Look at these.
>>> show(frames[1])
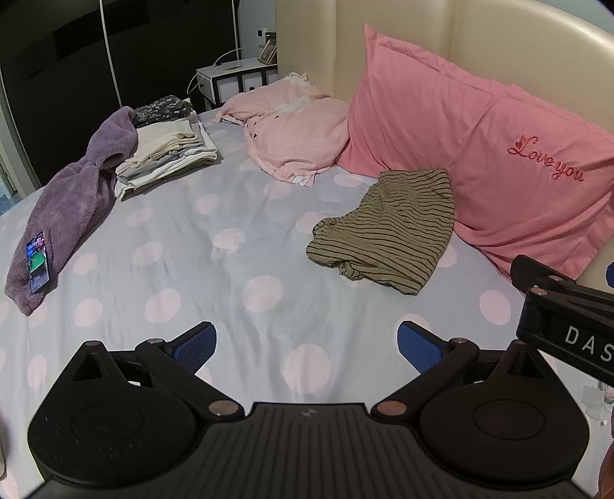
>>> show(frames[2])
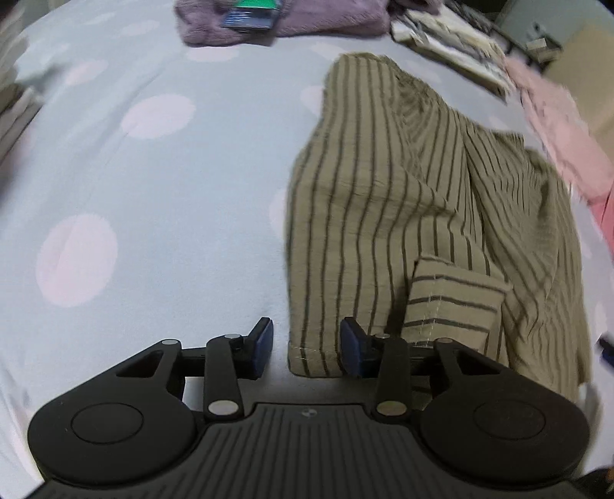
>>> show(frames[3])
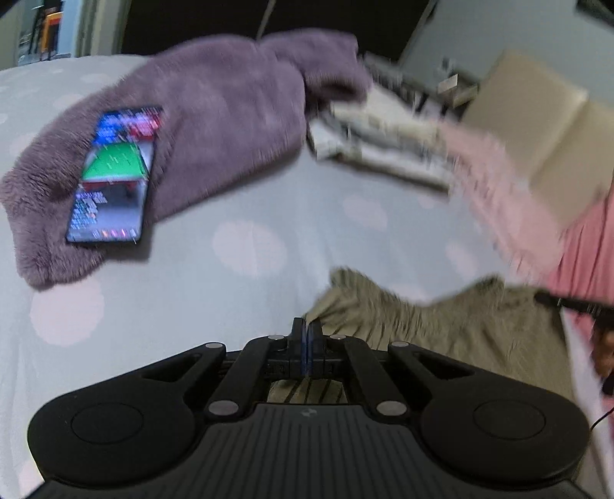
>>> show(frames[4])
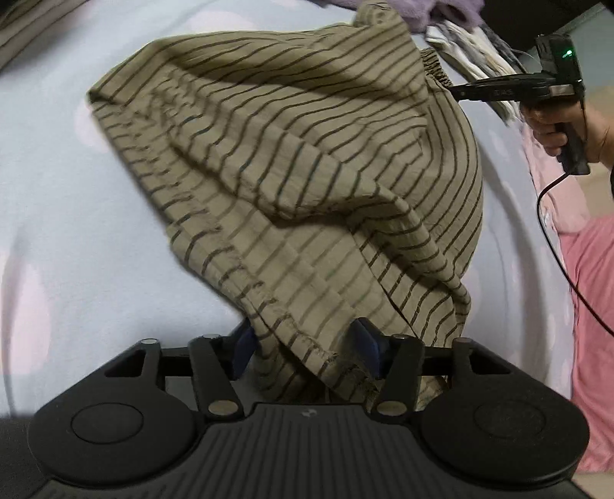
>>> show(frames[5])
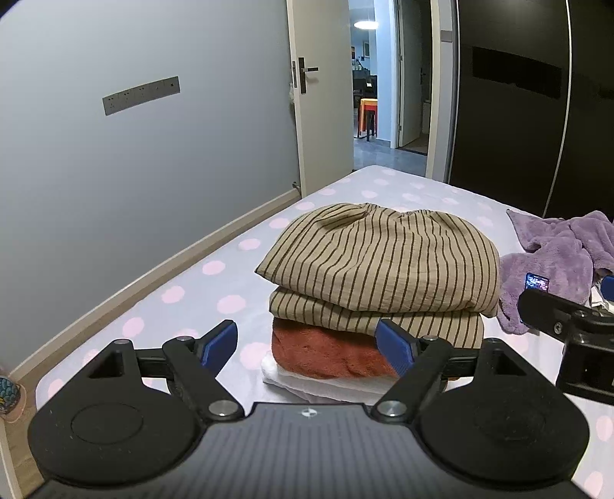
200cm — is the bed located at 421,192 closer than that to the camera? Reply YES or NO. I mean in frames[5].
YES.

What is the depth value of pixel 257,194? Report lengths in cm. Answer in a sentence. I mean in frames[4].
The image puts pixel 257,194 at a depth of 15.2cm.

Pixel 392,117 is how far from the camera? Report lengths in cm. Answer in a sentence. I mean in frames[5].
The range from the camera to pixel 392,117 is 335.2cm.

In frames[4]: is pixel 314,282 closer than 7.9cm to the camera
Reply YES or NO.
NO.

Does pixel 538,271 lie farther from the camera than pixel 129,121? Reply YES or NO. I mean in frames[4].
YES.

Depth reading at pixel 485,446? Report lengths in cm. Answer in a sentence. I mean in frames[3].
The estimated depth of pixel 485,446 from the camera is 3.9cm.

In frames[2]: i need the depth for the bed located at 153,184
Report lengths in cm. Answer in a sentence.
The estimated depth of the bed located at 153,184 from the camera is 19.3cm.

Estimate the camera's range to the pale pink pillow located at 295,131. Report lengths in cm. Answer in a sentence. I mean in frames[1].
Measured from the camera, the pale pink pillow located at 295,131 is 74.4cm away.

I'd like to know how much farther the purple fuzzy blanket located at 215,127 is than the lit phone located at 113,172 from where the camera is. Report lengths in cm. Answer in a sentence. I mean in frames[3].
Depth-wise, the purple fuzzy blanket located at 215,127 exceeds the lit phone located at 113,172 by 7.3cm.

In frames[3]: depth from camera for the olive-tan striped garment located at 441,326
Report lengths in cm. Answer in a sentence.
In camera coordinates, the olive-tan striped garment located at 441,326 has a depth of 24.9cm.

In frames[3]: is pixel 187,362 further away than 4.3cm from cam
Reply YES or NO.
YES.

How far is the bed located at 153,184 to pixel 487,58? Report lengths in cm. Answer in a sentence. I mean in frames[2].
From the bed located at 153,184 to pixel 487,58 it is 69.7cm.

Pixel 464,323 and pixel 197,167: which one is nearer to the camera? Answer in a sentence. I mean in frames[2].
Of pixel 464,323 and pixel 197,167, the camera is closer to pixel 464,323.

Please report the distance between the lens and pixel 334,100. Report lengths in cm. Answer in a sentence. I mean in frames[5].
Measured from the camera, pixel 334,100 is 202.0cm away.

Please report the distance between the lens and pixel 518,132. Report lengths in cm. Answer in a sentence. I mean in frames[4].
Looking through the camera, pixel 518,132 is about 63.9cm away.

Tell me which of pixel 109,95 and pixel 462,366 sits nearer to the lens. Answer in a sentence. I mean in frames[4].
Of pixel 109,95 and pixel 462,366, nearest the camera position is pixel 462,366.

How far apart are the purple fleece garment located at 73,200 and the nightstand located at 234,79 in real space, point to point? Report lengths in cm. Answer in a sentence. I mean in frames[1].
The 3D distance between the purple fleece garment located at 73,200 and the nightstand located at 234,79 comes to 102.0cm.

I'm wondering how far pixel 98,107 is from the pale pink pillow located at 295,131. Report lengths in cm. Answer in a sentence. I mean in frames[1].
From the pale pink pillow located at 295,131 to pixel 98,107 it is 174.8cm.

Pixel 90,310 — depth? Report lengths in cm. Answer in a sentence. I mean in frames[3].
Pixel 90,310 has a depth from the camera of 16.5cm.

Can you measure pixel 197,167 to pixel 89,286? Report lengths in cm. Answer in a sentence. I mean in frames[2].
The distance of pixel 197,167 from pixel 89,286 is about 12.5cm.

